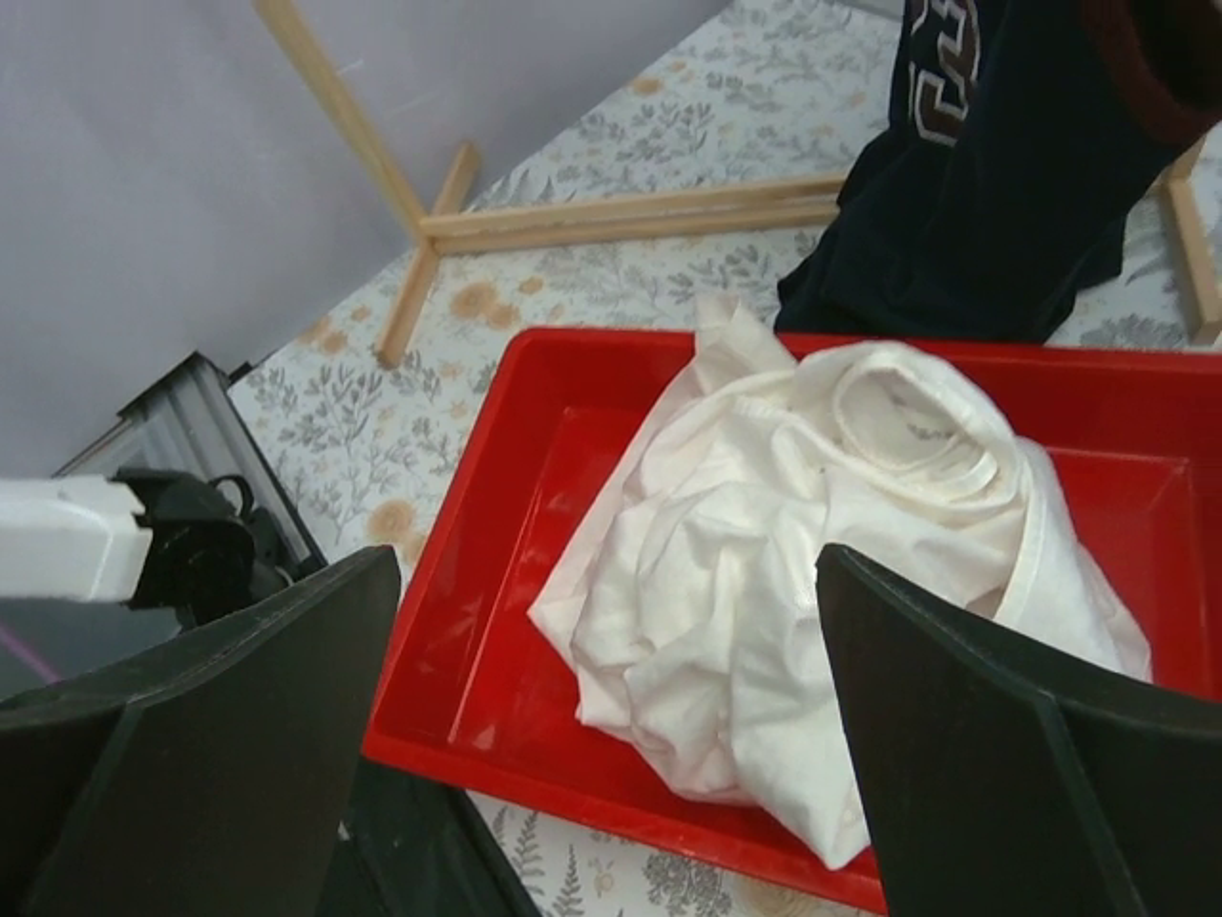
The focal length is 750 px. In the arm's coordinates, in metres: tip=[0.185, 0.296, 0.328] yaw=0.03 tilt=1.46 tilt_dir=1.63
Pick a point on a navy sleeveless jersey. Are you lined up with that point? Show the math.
Navy sleeveless jersey: at (1012, 172)
Where the gripper would land if lowered straight down: (750, 773)
Error right in the picture: about 0.155 m
Error up in the picture: about 0.229 m
Picture right, in the arm's axes = (cos(yaw), sin(yaw)) = (cos(0.03), sin(0.03)) = (1.000, 0.030)
Picture up, in the arm's axes = (-sin(yaw), cos(yaw)) = (-0.030, 1.000)
Move = error right * picture right + error up * picture up = 0.155 * (1.000, 0.030) + 0.229 * (-0.030, 1.000) = (0.148, 0.234) m
Target = tip + move = (0.185, 0.296) + (0.148, 0.234) = (0.333, 0.530) m
Distance to move = sqrt(0.148^2 + 0.234^2) = 0.277 m
Lined up (within 0.02 m)? 0.277 >= 0.02, so no
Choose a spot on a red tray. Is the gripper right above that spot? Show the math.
Red tray: at (459, 554)
Where the gripper would land if lowered straight down: (750, 773)
Error right in the picture: about -0.169 m
Error up in the picture: about 0.143 m
Picture right, in the arm's axes = (cos(yaw), sin(yaw)) = (cos(0.03), sin(0.03)) = (1.000, 0.030)
Picture up, in the arm's axes = (-sin(yaw), cos(yaw)) = (-0.030, 1.000)
Move = error right * picture right + error up * picture up = -0.169 * (1.000, 0.030) + 0.143 * (-0.030, 1.000) = (-0.173, 0.138) m
Target = tip + move = (0.185, 0.296) + (-0.173, 0.138) = (0.012, 0.434) m
Distance to move = sqrt((-0.173)^2 + 0.138^2) = 0.221 m
Lined up (within 0.02 m)? 0.221 >= 0.02, so no
